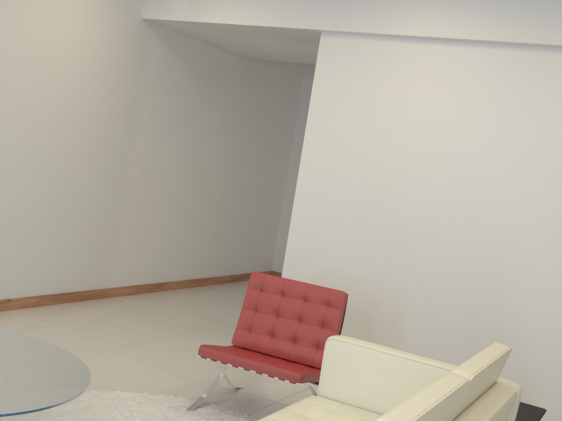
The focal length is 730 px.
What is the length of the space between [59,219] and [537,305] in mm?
4092

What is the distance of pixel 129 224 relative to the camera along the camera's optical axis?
7.52m

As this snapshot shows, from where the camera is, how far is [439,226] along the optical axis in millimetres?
5738

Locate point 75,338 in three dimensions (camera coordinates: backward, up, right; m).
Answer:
(-5.83, -0.97, -1.57)

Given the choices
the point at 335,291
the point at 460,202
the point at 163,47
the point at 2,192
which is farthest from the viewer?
the point at 163,47

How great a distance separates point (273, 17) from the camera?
6.38 meters

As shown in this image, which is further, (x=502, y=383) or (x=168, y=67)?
(x=168, y=67)

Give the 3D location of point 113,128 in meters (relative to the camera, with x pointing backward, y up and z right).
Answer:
(-7.04, 0.78, -1.60)

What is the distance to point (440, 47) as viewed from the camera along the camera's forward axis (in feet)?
18.9

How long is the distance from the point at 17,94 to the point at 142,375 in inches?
99.3

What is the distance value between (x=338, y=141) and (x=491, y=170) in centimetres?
130

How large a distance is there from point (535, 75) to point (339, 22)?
1680 millimetres

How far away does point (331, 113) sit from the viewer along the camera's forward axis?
20.3 ft

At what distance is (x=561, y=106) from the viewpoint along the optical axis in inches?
209

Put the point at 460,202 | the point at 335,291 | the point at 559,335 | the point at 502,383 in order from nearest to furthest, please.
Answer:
the point at 502,383, the point at 335,291, the point at 559,335, the point at 460,202

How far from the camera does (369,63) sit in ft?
19.8

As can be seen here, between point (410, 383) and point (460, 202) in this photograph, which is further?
point (460, 202)

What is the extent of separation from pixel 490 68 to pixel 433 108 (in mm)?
540

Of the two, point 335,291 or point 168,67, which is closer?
point 335,291

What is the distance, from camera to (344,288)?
6.11 meters

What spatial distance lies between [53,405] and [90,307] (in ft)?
12.3

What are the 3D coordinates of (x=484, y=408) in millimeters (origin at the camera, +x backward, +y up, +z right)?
(-2966, -779, 803)

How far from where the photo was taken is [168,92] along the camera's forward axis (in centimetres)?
766
